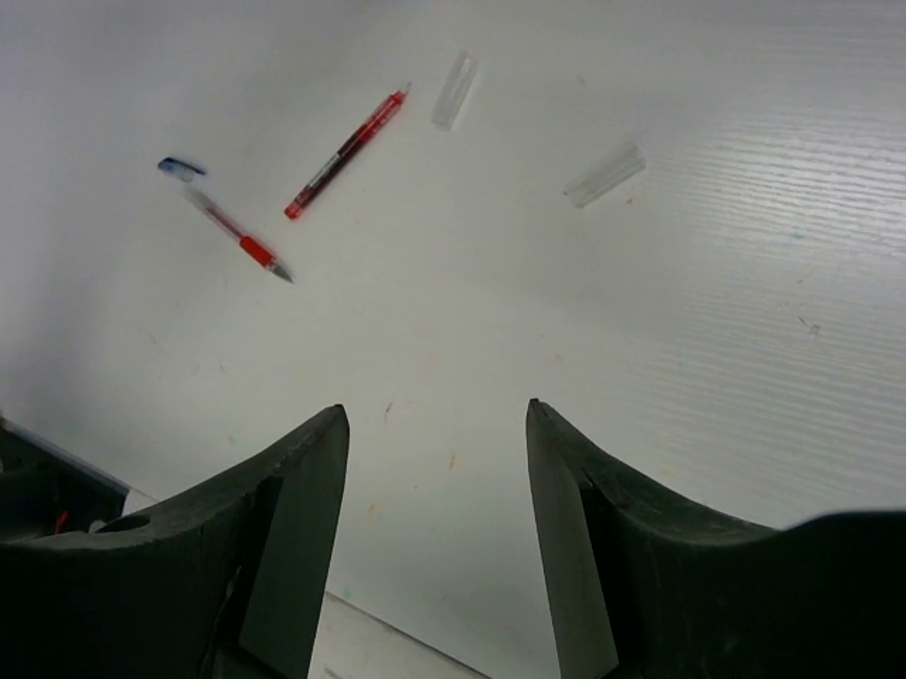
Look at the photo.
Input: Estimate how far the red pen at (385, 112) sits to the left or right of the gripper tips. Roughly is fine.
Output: left by 38 millimetres
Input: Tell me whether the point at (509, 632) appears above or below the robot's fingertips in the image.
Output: below
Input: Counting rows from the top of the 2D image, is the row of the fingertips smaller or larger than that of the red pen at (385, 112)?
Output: larger
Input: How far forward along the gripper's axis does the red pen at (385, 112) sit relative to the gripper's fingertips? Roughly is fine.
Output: approx. 262 millimetres
